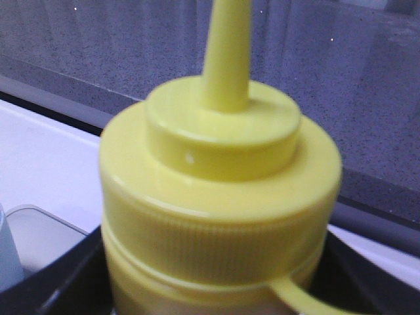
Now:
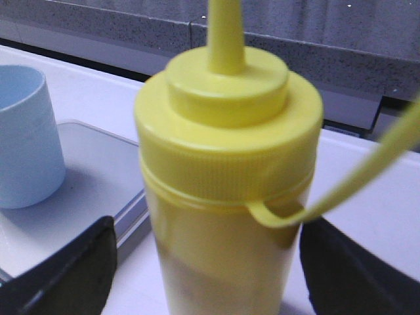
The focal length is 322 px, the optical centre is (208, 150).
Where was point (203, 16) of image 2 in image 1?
hidden
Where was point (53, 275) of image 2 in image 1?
on the gripper
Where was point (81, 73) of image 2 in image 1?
[40, 126]
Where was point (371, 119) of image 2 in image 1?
hidden
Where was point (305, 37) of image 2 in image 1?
hidden
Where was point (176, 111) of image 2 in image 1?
moved
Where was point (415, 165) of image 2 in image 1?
hidden
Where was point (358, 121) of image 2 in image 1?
hidden
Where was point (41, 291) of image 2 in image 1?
on the gripper
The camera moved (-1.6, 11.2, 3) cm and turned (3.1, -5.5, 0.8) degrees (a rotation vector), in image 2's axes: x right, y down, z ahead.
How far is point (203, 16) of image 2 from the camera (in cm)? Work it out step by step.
Match in image 1: hidden, so can't triangulate
Depth by eye ≈ 40.6 cm
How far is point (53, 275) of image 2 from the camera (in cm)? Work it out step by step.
Match in image 1: it moves with the camera, so can't triangulate
Depth by eye ≈ 7.5 cm
